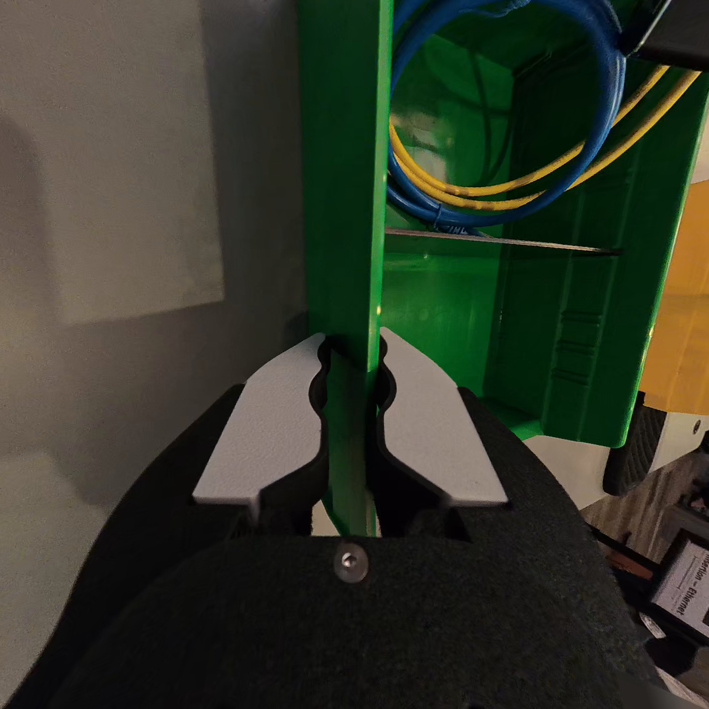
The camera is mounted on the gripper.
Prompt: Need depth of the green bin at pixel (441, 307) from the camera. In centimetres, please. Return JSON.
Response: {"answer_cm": 22.7}

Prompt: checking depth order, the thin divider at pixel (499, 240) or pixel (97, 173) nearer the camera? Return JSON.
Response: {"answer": "pixel (97, 173)"}

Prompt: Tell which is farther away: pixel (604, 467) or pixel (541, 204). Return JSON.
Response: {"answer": "pixel (604, 467)"}

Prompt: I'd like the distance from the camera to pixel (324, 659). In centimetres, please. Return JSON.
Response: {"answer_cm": 4.0}

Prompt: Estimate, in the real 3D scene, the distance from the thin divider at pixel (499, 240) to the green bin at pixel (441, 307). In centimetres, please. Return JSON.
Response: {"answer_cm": 7.1}

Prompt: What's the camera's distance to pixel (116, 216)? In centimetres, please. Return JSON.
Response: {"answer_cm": 13.7}

